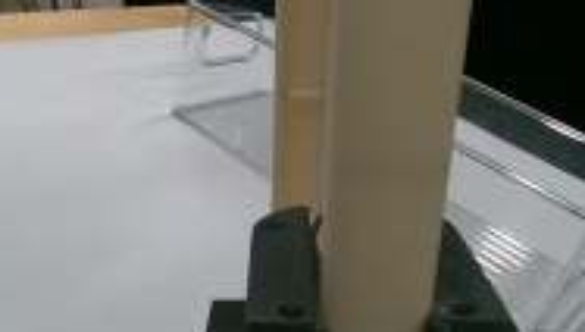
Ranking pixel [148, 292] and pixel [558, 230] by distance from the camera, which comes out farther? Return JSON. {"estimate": "pixel [558, 230]"}
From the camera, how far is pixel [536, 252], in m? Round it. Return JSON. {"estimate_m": 0.37}
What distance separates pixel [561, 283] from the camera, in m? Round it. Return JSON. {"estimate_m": 0.32}
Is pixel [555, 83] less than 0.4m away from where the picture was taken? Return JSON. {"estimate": false}
